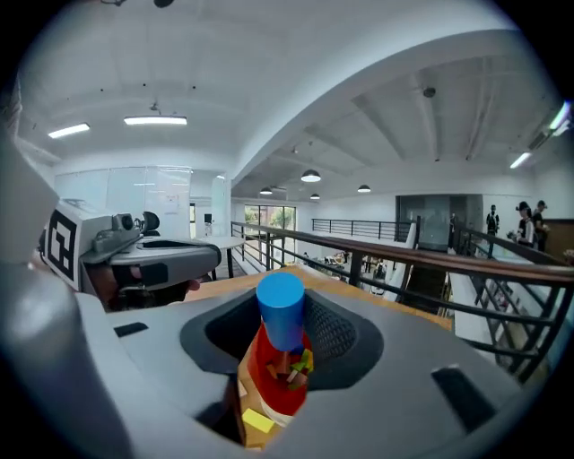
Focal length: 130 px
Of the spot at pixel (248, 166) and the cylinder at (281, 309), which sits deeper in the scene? the spot at pixel (248, 166)
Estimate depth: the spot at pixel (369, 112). 2.43 metres
